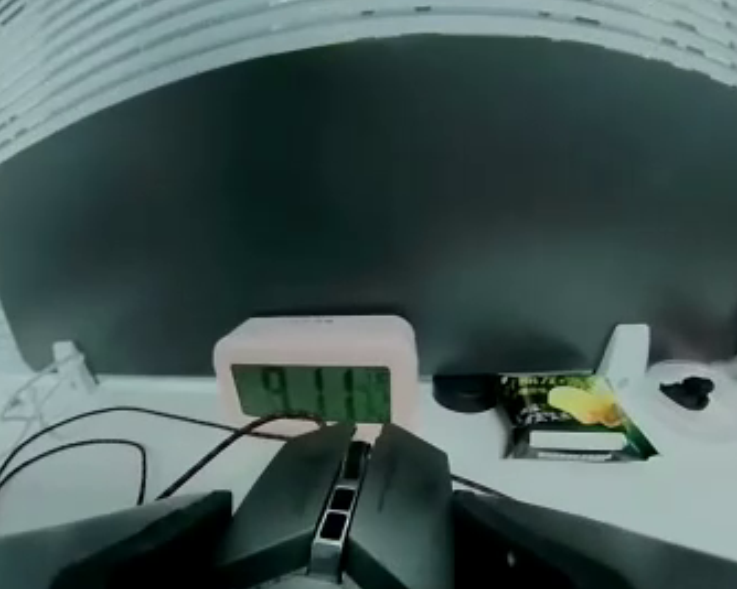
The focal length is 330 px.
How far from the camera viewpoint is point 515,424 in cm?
19.9

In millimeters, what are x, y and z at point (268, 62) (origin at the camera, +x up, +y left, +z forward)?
(153, 61, 191)

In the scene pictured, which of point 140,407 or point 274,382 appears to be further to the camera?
point 140,407

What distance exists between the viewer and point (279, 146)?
20.9 centimetres

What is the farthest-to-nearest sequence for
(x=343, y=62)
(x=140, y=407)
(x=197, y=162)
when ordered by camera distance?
(x=140, y=407) > (x=197, y=162) > (x=343, y=62)

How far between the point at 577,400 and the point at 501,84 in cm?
20.9

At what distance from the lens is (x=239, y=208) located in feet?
0.730

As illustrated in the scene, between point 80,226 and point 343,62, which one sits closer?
point 343,62

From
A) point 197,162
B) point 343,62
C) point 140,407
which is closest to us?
point 343,62

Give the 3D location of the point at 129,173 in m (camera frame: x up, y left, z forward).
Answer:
(0.099, 0.181, 0.215)

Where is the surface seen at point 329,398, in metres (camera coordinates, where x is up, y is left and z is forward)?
(-0.067, 0.024, 0.206)

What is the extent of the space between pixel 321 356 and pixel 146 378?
0.211m

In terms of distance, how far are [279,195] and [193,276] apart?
0.316ft

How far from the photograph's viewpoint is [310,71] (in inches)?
7.58

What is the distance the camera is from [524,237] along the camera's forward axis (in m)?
0.221

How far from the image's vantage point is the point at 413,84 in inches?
7.63

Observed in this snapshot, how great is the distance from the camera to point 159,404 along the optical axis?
0.254 m

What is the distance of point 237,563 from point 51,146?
1.128 feet

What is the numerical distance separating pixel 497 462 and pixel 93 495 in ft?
0.900

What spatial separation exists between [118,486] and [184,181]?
22.4 cm

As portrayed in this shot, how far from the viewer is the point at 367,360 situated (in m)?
0.197

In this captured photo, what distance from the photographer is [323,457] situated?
0.098 metres

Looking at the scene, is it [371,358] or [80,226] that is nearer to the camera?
[371,358]
